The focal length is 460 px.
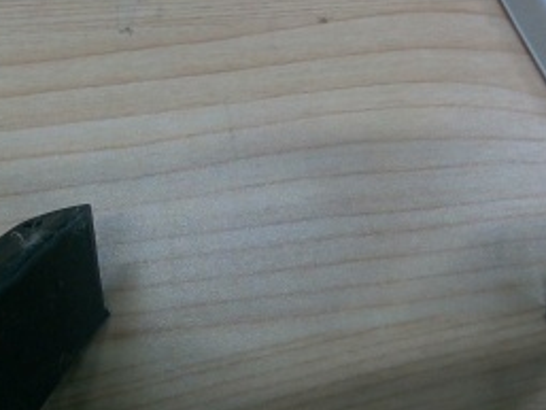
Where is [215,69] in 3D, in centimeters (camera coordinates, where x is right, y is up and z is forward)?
(-1.5, 3.6, 12.3)

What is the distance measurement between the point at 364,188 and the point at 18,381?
0.077 meters

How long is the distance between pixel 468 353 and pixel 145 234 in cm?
7.2

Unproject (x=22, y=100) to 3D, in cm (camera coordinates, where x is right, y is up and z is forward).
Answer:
(-6.4, 2.7, 12.0)

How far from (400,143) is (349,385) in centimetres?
5.8

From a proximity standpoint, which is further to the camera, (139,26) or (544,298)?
(139,26)

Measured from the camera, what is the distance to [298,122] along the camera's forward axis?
115 mm

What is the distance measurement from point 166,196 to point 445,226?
0.064m

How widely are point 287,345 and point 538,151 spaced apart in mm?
76

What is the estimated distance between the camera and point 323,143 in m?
0.113

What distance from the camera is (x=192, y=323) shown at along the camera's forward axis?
0.310 ft

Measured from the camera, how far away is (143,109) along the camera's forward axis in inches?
4.63

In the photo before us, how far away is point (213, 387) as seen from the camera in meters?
0.089

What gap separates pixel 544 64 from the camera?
120 millimetres

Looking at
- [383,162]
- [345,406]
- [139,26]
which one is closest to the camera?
[345,406]

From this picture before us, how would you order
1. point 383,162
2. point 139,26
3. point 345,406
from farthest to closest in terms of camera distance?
point 139,26, point 383,162, point 345,406

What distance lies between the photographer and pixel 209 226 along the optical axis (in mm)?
104

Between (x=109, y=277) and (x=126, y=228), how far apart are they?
0.012m

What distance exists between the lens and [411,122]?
0.115 metres

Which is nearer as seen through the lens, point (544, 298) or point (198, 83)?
point (544, 298)

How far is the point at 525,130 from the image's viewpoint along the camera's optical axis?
11.3cm

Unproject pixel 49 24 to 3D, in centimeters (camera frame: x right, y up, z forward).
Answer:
(-6.3, 5.1, 13.1)
